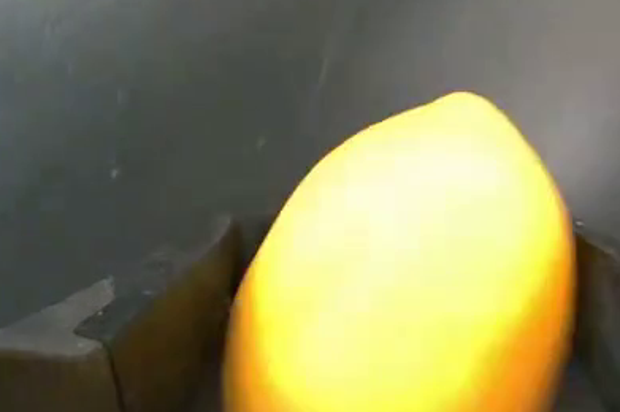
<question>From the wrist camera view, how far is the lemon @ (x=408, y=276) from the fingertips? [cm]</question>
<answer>The lemon @ (x=408, y=276) is 2.4 centimeters away.</answer>
